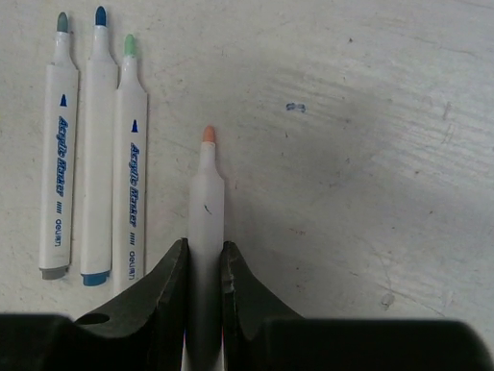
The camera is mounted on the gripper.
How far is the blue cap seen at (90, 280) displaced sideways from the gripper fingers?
My estimate is 0.050 m left.
